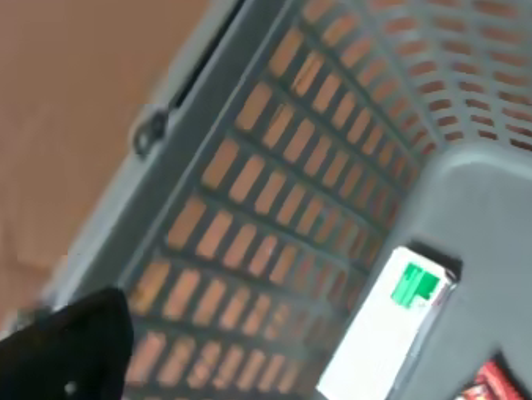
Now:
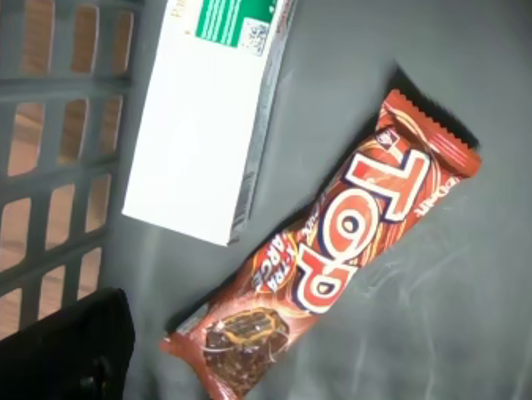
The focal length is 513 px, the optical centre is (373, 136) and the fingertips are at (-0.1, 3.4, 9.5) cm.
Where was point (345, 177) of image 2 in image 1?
out of view
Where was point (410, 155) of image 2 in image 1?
out of view
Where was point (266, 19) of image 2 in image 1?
[427, 298]
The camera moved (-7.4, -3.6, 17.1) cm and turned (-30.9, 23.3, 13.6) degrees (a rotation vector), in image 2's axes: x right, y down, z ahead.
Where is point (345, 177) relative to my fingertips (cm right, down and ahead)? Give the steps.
Match in image 1: out of view, so can't triangulate
Depth by eye ≈ 22.9 cm
Right of the camera = (x − centre x) × depth / focal length = (345 − 373) × 22.9 / 513 = -1.2 cm
Down from the camera = (y − centre y) × depth / focal length = (177 − 136) × 22.9 / 513 = 1.8 cm
Offset = (right, down, depth) − fingertips = (-1.2, 1.8, 22.9) − (-0.1, 3.4, 9.5) = (-1.1, -1.6, 13.4) cm
Would closing now pinch that exact spot? no
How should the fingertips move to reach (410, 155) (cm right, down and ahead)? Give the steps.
Match in image 1: out of view, so can't triangulate
Depth by eye ≈ 22.3 cm
Right of the camera = (x − centre x) × depth / focal length = (410 − 373) × 22.3 / 513 = 1.6 cm
Down from the camera = (y − centre y) × depth / focal length = (155 − 136) × 22.3 / 513 = 0.8 cm
Offset = (right, down, depth) − fingertips = (1.6, 0.8, 22.3) − (-0.1, 3.4, 9.5) = (1.7, -2.6, 12.8) cm
Would closing now pinch that exact spot? no
